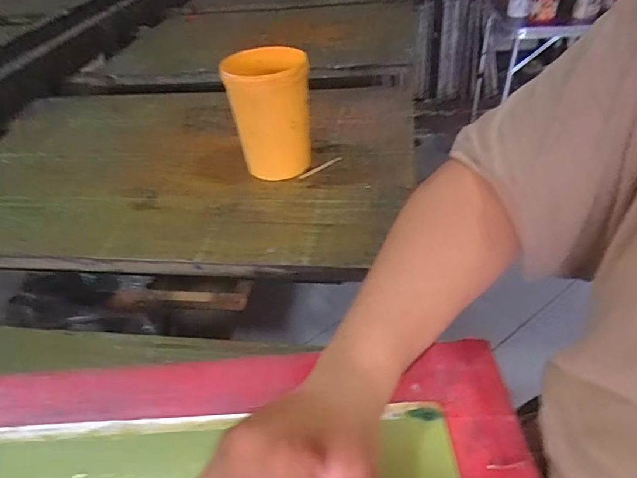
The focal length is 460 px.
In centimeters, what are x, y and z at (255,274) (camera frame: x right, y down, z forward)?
(-5.9, 3.3, 42.9)

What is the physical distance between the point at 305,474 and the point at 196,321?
1.094m

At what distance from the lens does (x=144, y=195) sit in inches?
20.63

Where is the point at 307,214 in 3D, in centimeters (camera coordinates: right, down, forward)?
(-1.1, -2.5, 47.1)

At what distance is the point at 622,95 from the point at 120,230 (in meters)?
0.432

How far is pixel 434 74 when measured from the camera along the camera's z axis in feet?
7.246

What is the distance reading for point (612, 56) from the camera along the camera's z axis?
0.724 ft

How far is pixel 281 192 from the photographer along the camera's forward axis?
507 mm

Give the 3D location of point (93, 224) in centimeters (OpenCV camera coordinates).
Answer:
(-23.6, -1.5, 48.2)

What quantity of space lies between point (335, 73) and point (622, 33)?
24.67 inches

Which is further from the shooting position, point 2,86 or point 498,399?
point 2,86

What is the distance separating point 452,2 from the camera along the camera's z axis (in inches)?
83.50

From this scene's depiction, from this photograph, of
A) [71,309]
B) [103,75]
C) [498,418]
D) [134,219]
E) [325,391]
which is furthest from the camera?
[71,309]

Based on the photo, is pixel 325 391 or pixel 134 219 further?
pixel 134 219

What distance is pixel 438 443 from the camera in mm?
254

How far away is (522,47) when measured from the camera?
5.419 ft

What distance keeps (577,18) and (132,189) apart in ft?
5.765

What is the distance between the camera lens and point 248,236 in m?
0.452

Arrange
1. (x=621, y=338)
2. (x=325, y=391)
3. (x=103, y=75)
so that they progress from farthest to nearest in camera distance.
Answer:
(x=103, y=75) > (x=325, y=391) > (x=621, y=338)

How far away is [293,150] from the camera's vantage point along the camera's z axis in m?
0.522

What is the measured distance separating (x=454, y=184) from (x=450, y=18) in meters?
2.104
